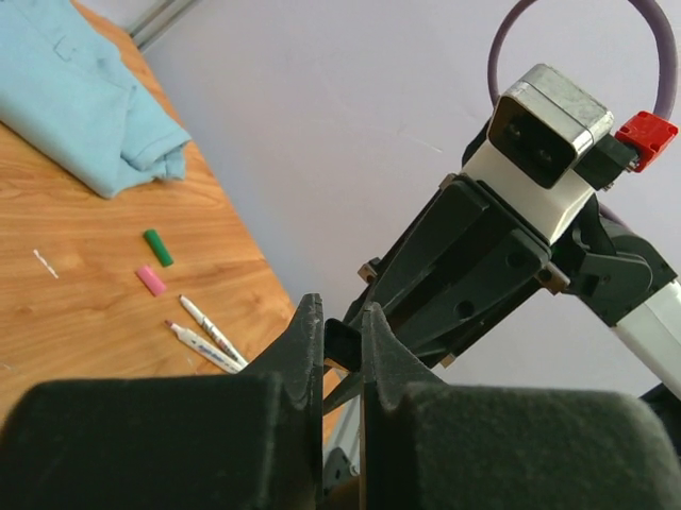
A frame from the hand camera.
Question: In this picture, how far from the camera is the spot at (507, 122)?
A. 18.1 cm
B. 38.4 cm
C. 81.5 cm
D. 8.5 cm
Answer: A

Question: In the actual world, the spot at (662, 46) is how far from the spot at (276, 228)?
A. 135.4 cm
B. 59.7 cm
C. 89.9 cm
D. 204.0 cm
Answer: B

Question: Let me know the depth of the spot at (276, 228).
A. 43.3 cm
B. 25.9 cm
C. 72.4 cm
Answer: C

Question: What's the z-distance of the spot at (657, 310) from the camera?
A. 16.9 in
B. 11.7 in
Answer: B

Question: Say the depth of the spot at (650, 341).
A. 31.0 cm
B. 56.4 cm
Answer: A

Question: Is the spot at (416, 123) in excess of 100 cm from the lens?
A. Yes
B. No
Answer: B

